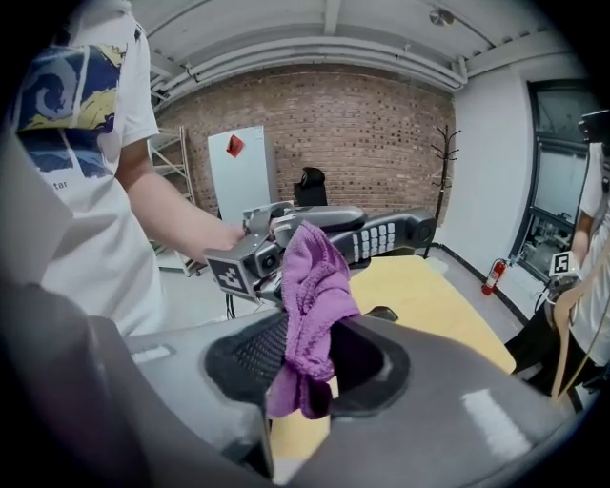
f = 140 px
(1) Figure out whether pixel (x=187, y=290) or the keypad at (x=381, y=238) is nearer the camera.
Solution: keypad at (x=381, y=238)
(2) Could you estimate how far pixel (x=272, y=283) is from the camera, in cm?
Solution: 16.1
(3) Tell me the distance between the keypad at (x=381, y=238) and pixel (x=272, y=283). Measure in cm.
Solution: 13.9
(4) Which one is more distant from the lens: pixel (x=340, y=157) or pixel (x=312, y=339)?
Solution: pixel (x=340, y=157)
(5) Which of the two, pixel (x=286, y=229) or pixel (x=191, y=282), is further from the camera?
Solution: pixel (x=191, y=282)
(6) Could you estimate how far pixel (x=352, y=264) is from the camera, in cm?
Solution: 17.2
